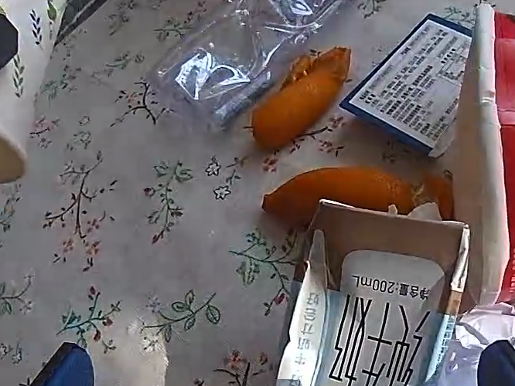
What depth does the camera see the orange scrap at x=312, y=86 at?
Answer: That's 25.8 centimetres.
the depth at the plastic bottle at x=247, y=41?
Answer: The depth is 26.2 centimetres.
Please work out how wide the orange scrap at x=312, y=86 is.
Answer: Just about 2.9 centimetres.
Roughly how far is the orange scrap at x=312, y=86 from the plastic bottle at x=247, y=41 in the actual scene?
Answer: It comes to 4.7 centimetres.
